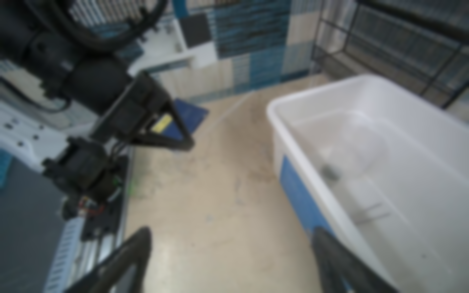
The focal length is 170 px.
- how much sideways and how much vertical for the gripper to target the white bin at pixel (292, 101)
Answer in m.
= right 0.111; up 0.019
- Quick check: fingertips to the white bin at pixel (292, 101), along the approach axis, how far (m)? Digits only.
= 0.230
